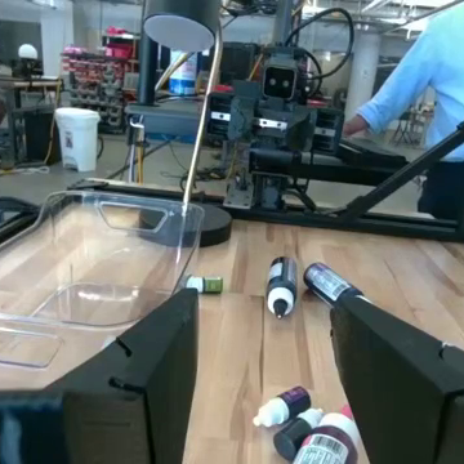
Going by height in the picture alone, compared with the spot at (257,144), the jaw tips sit lower.
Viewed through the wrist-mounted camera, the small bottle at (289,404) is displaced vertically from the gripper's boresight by 16.9 cm down.
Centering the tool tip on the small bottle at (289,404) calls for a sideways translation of 3.2 cm to the right.
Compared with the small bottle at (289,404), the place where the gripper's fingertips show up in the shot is higher.
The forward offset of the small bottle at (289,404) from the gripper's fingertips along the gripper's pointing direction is 15.3 cm.
